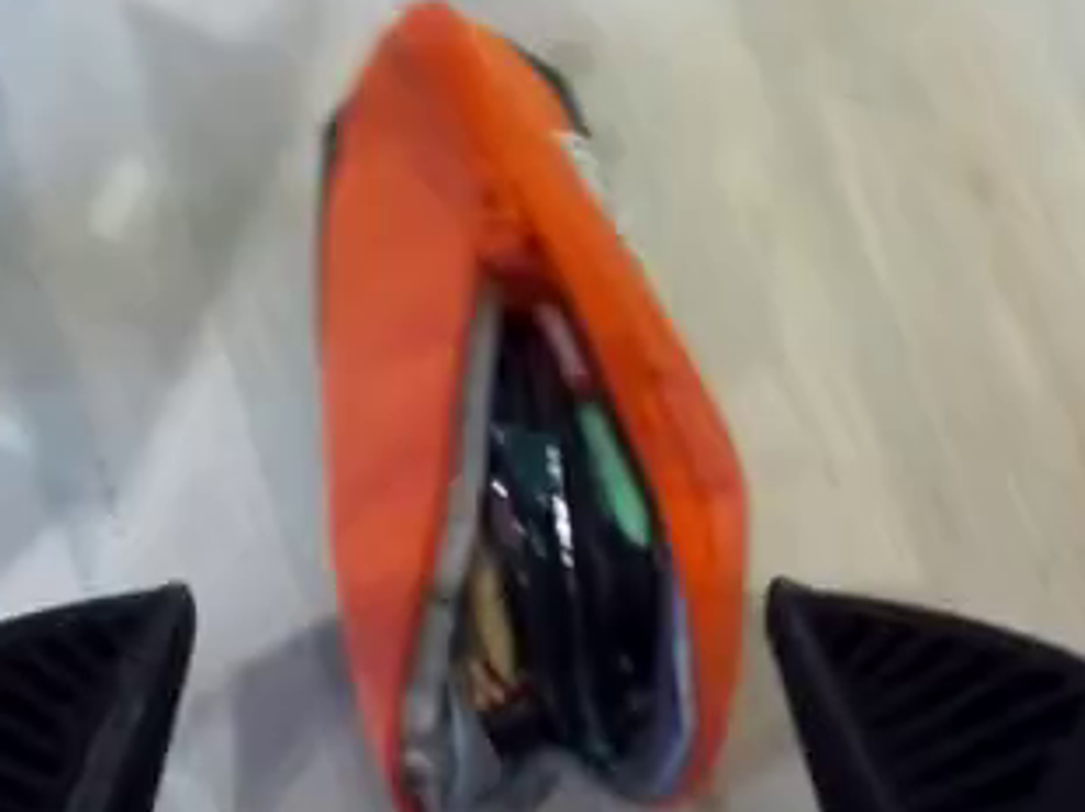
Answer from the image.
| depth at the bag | 357 mm |
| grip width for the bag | 102 mm |
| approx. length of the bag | 206 mm |
